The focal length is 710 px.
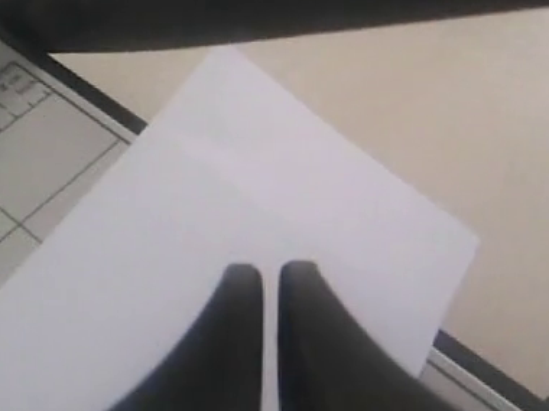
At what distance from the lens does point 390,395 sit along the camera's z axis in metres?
0.077

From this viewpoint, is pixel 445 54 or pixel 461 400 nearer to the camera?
pixel 461 400

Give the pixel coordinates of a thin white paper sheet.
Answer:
[224, 192]

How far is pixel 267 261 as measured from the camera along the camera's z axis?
227mm

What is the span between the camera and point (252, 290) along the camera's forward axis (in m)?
0.105

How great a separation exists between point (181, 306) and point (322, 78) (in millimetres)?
127

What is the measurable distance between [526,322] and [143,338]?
127 millimetres

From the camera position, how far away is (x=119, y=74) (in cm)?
29.4

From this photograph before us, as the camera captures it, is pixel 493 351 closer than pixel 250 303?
No

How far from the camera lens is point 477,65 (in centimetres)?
29.7

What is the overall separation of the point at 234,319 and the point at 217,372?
0.015 metres

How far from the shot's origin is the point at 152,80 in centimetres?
29.1

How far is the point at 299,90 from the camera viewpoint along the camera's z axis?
11.40 inches

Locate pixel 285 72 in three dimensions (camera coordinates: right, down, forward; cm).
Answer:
(0.5, -5.6, 29.5)

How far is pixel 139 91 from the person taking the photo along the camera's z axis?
28.8 centimetres

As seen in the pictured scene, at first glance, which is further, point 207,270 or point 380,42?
point 380,42

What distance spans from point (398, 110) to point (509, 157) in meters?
0.046

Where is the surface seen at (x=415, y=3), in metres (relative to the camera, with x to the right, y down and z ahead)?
(0.025, -0.035, 0.122)
